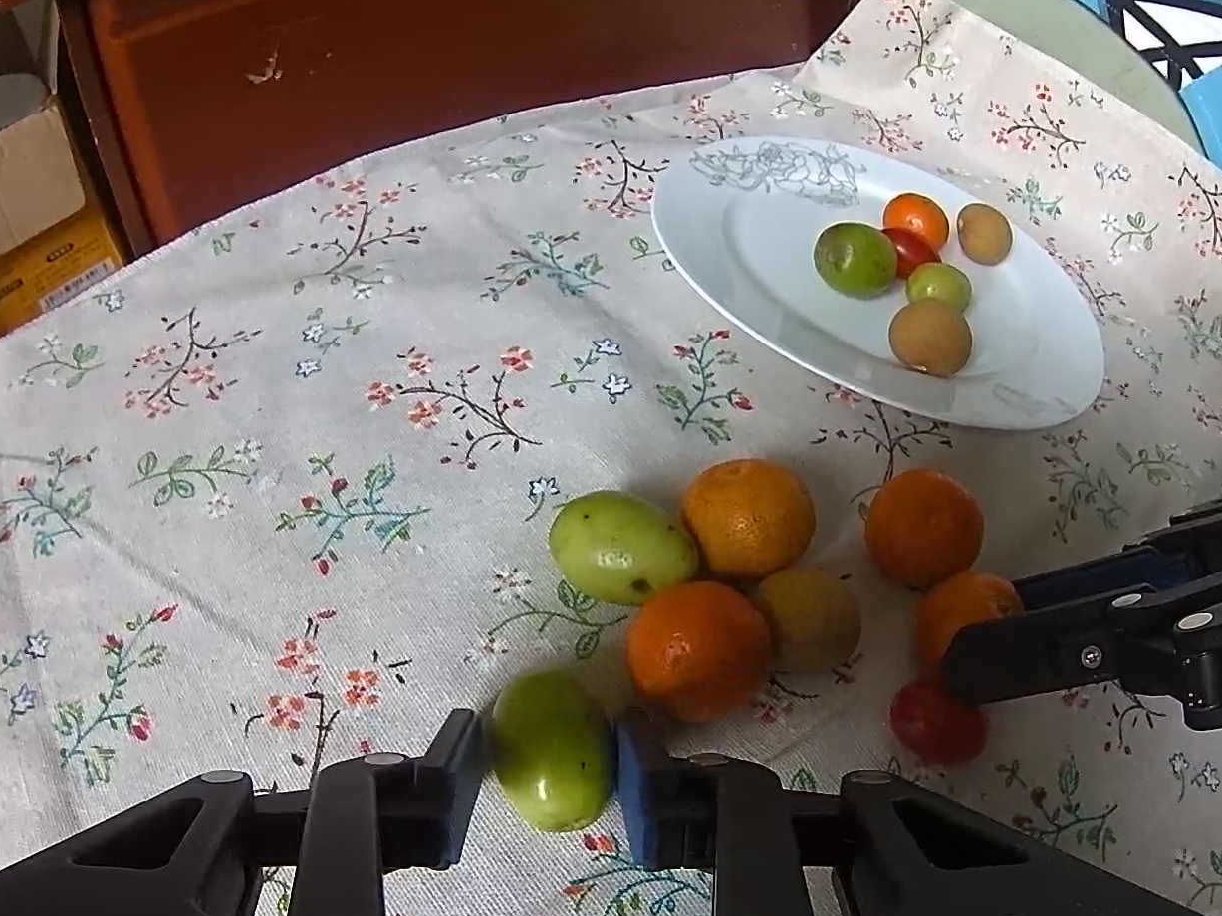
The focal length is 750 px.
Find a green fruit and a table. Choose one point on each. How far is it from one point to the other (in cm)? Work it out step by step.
Green fruit: pixel (553, 751), depth: about 14.2 cm
Table: pixel (204, 510), depth: about 20.4 cm
Gap across the image: about 11.6 cm
Depth gap = 20.4 - 14.2 = 6.2 cm
Straight-line distance = sqrt(gap across the image^2 + depth gap^2) = sqrt(11.6^2 + 6.2^2) = 13.2 cm
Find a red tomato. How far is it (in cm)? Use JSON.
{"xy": [938, 724], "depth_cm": 15.8}
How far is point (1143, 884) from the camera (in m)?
0.138
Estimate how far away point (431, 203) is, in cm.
28.5
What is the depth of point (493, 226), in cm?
28.4
